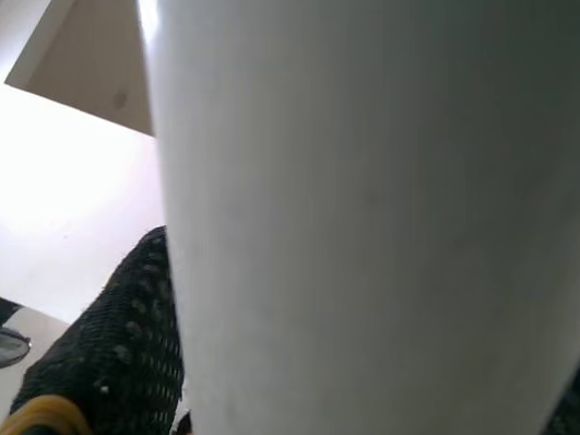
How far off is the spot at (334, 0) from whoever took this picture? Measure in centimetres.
Somewhere near 4 cm.
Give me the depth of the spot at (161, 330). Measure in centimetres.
About 7 cm.
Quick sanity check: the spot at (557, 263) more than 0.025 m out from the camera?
Yes
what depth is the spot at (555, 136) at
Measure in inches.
2 in from the camera.
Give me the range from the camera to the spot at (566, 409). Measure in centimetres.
I'd say 6 cm.
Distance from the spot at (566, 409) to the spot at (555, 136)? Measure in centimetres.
4 cm
